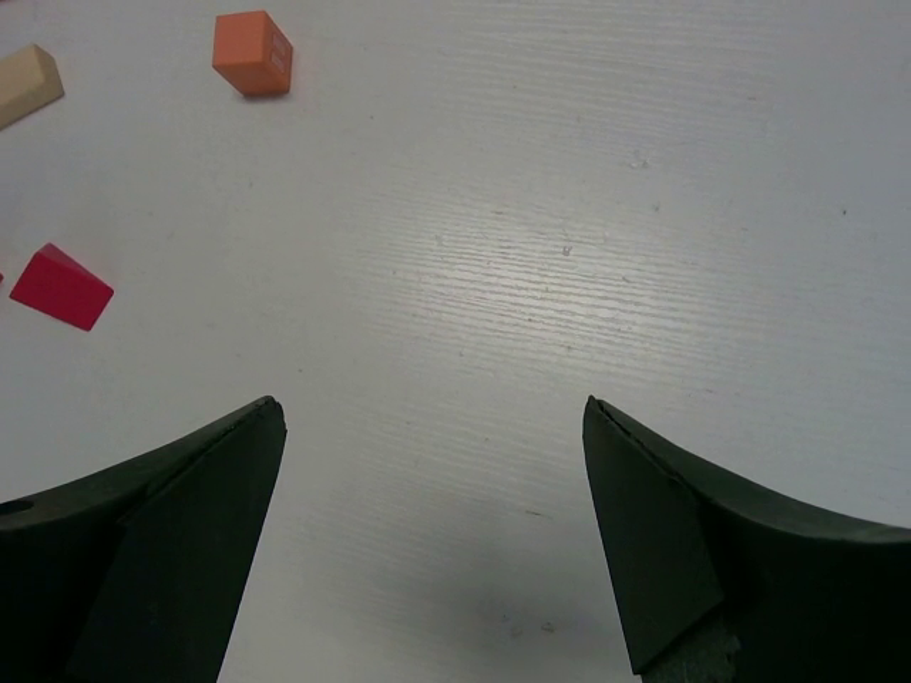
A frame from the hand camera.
**Is the gap between the fingertips and the small pale tan block at (30, 78) smaller than 69 centimetres? Return JSON.**
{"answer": true}

**How far does the orange cube sit to either side of the jaws (cm)? Return JSON. Positive means left.**
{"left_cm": 10}

**How far to the left or right of where the gripper is pointing is the red block at (54, 285) (cm)? Return JSON. Positive means left.**
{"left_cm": 22}

**Still short of the orange cube after the jaws advance 10 centimetres straight ahead? Return JSON.**
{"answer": true}

